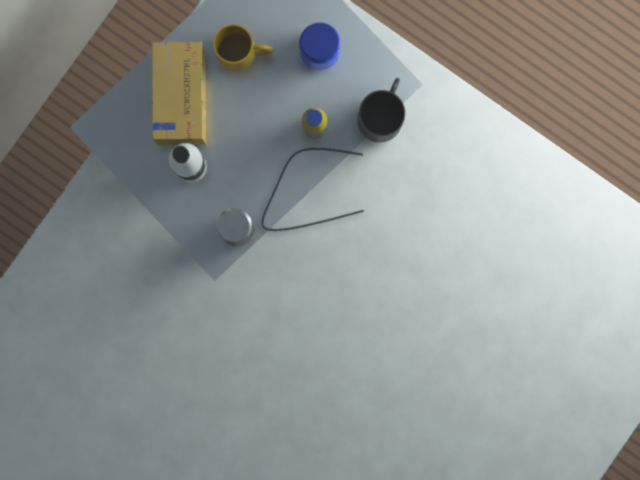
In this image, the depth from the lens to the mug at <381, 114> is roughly 2.99 m.
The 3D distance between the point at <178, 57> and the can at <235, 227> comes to 0.34 m.
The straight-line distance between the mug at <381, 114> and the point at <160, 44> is 0.44 m.
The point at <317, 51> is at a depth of 2.90 m.
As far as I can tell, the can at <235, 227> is 2.86 m from the camera.
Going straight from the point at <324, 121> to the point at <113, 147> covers 0.42 m.
